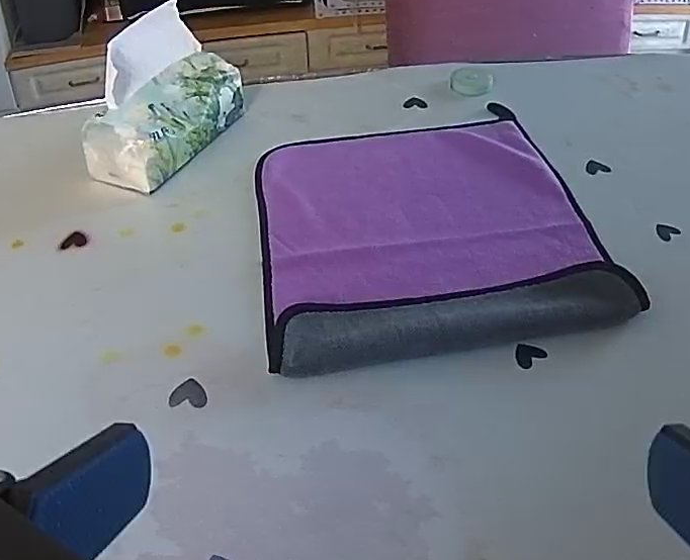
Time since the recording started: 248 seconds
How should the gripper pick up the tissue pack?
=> Grip it gently by its sides so the soft pack isn't crushed, and keep clear of the tissue sticking out.
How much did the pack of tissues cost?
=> I can't tell from the photo what the tissues cost.
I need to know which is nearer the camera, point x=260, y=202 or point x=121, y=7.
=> Point x=260, y=202.
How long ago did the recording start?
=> 248 seconds ago
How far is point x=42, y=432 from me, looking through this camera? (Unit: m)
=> 0.523 meters.
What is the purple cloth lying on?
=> The purple cloth is lying on the pale table with heart shapes on it.
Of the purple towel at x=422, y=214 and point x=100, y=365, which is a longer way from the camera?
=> The purple towel at x=422, y=214.
